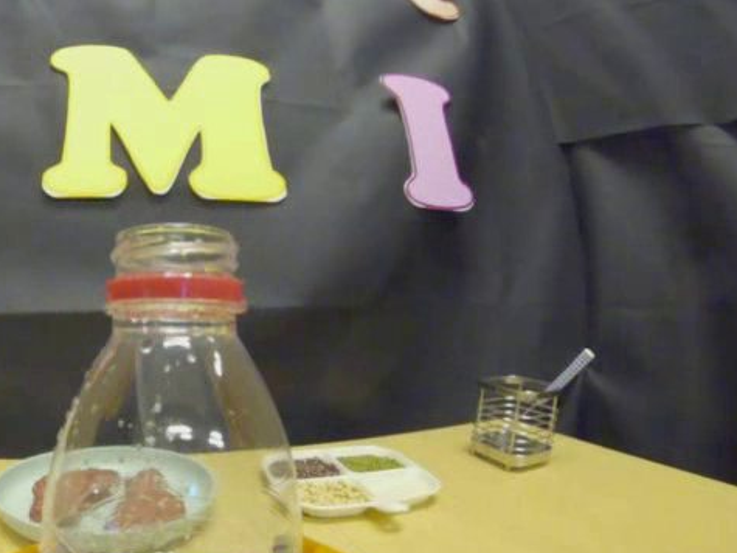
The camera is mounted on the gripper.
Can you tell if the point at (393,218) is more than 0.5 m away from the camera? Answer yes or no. yes
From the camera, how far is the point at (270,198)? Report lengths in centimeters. approximately 71.5 cm
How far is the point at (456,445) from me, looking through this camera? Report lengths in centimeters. approximately 61.4 cm
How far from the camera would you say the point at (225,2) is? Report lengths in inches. approximately 29.7 in
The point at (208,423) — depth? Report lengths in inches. approximately 3.5 in
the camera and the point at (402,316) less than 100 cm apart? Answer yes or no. yes
